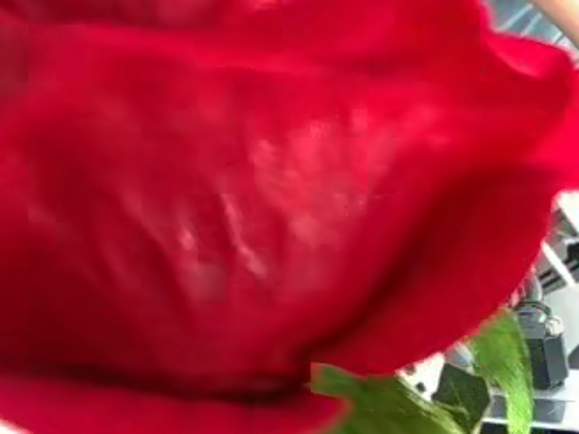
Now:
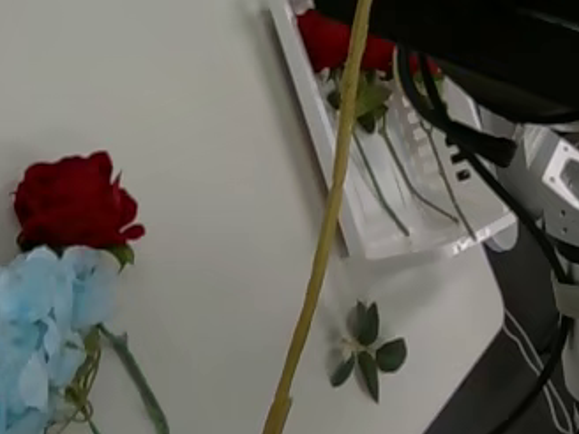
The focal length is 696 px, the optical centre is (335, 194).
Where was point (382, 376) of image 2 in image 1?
out of view
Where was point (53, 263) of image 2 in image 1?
out of view
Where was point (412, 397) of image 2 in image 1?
out of view
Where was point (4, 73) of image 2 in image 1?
out of view
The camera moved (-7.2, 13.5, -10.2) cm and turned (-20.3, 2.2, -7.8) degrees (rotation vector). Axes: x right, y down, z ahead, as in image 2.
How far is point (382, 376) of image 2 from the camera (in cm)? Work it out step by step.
In image 1: out of view, so can't triangulate
Depth ≈ 78.0 cm
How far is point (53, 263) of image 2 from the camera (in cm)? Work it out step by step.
In image 1: out of view, so can't triangulate
Depth ≈ 41.8 cm
